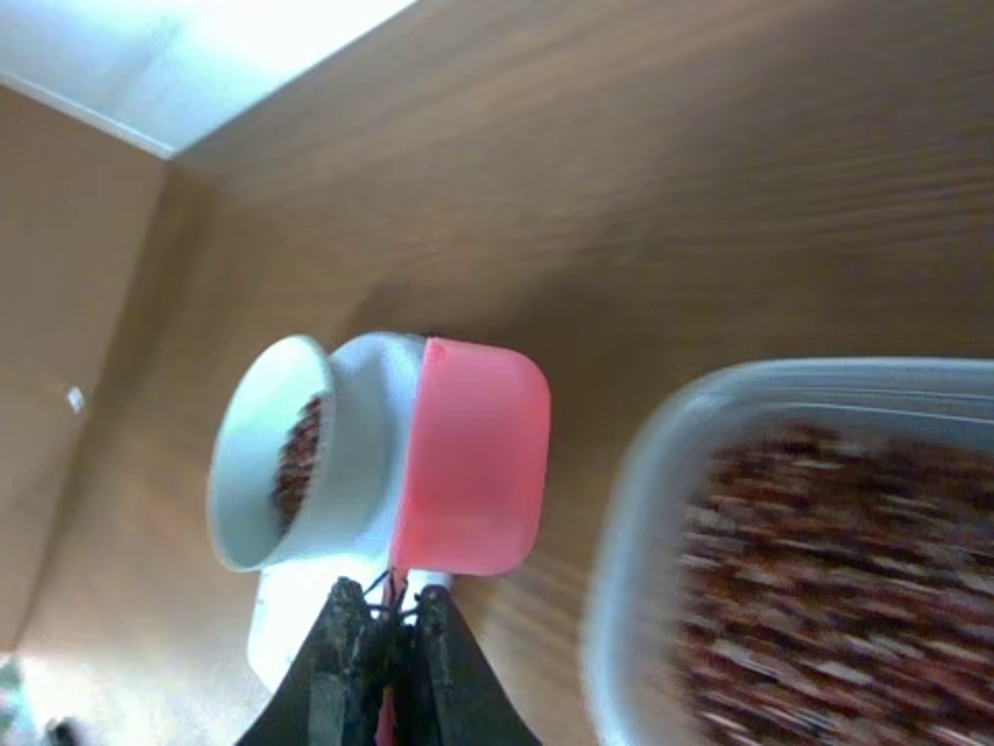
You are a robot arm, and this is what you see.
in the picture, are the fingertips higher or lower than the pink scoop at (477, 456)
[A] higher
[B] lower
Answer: [B] lower
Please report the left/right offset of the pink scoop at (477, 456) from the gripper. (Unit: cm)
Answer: 1.1 centimeters right
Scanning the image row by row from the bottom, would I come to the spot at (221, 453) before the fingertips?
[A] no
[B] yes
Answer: [A] no
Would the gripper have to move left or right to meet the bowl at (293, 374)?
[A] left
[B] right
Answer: [A] left
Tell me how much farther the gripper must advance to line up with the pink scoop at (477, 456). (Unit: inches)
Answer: 0.7 inches
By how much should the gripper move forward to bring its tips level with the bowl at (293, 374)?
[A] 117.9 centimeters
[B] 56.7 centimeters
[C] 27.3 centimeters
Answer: [C] 27.3 centimeters
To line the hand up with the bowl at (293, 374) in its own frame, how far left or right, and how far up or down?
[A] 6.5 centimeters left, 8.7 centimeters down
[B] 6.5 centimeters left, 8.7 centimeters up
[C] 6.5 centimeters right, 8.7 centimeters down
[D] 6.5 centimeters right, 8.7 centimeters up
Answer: [A] 6.5 centimeters left, 8.7 centimeters down
